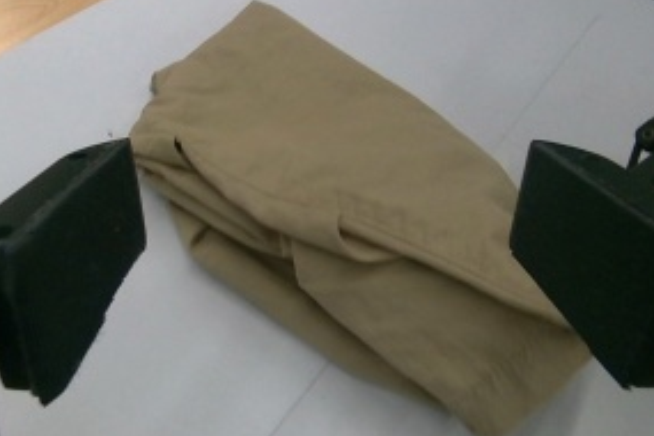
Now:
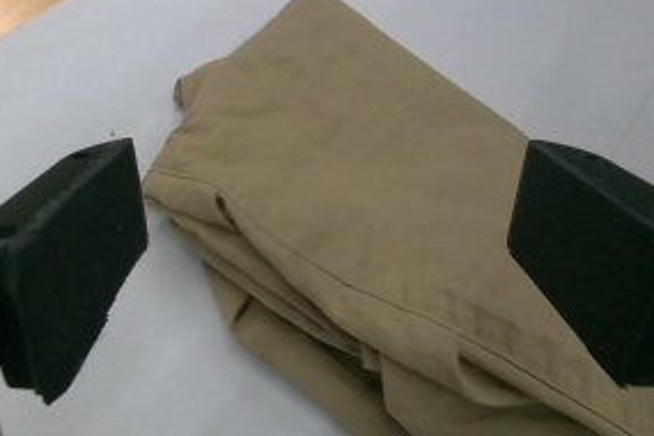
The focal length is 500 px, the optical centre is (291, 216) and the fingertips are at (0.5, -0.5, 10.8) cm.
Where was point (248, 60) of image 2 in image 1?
[206, 54]
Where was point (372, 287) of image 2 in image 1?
[287, 195]
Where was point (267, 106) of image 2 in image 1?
[220, 86]
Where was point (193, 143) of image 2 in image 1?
[160, 110]
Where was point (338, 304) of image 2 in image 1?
[261, 207]
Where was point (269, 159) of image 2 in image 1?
[219, 121]
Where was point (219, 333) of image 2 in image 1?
[180, 258]
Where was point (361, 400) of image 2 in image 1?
[287, 296]
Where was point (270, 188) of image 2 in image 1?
[220, 138]
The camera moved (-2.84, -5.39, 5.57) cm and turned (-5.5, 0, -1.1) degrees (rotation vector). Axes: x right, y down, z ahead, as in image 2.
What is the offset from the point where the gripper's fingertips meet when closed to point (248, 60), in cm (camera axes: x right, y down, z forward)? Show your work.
In image 1: (206, 54)
Lens distortion: small
Without the rotation = (206, 54) rotated by (5.5, 0, 1.1) degrees = (207, -3)
Disparity in y = -3 - 60 = -63 px
Pixels from centre = -3 - 216 = -219 px
Depth = (focal length · move down - pixels from centre · move ahead) / disparity = (500 · (-5.39) - (-219) · 5.57) / (-63) = (-2695 - (-1219.83)) / (-63) = -1475.17 / (-63) = 23.4 cm
Right of the camera = (x - centre x) · depth / focal length = (248 - 291) · 23.4 / 500 = -2.0 cm
Down from the camera = (y - centre y) · depth / focal length = (60 - 216) · 23.4 / 500 = -7.3 cm
From the fingertips = (right, down, depth) - fingertips = (-2.0, -7.3, 23.4) - (0.5, -0.5, 10.8) = (-2.5, -6.8, 12.6) cm
Would the fingertips close on that exact spot? no
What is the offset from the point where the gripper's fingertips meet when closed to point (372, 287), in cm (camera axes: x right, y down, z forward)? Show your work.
In image 1: (287, 195)
Lens distortion: small
Without the rotation = (287, 195) rotated by (5.5, 0, 1.1) degrees = (288, 147)
Disparity in y = 147 - 287 = -140 px
Pixels from centre = 147 - 216 = -69 px
Depth = (focal length · move down - pixels from centre · move ahead) / disparity = (500 · (-5.39) - (-69) · 5.57) / (-140) = (-2695 - (-384.33)) / (-140) = -2310.67 / (-140) = 16.5 cm
Right of the camera = (x - centre x) · depth / focal length = (372 - 291) · 16.5 / 500 = 2.7 cm
Down from the camera = (y - centre y) · depth / focal length = (287 - 216) · 16.5 / 500 = 2.3 cm
From the fingertips = (right, down, depth) - fingertips = (2.7, 2.3, 16.5) - (0.5, -0.5, 10.8) = (2.2, 2.8, 5.7) cm
Would the fingertips close on that exact spot? no
